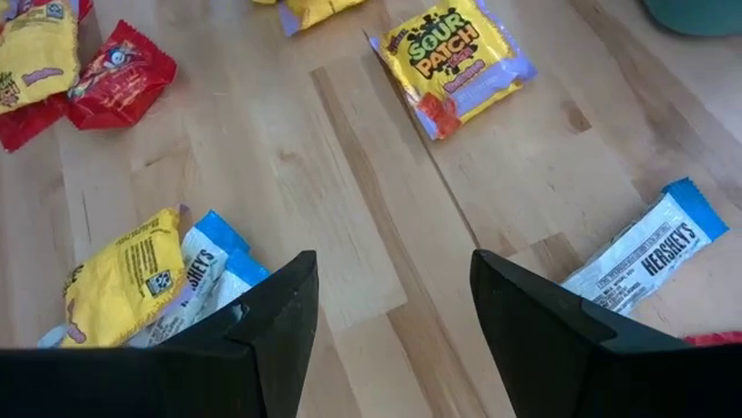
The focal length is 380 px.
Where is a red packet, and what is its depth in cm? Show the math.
Pixel: (130, 73)
Endpoints: (89, 129), (151, 43)
Span in pixels = √((151 − 89)² + (129 − 43)²) = 106 px
Real span ≈ 7.1 cm
Distance from the camera = focal length × real span ÷ span in pixels = 380 × 7.1 ÷ 106 = 25.5 cm
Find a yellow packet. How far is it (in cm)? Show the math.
Pixel: (124, 285)
Endpoints: (69, 327), (180, 248)
Span in pixels = √((180 − 69)² + (327 − 248)²) = 136 px
Real span ≈ 6.7 cm
Distance from the camera = focal length × real span ÷ span in pixels = 380 × 6.7 ÷ 136 = 18.7 cm
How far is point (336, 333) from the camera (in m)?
0.20
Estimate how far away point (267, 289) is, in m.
0.08
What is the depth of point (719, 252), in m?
0.18
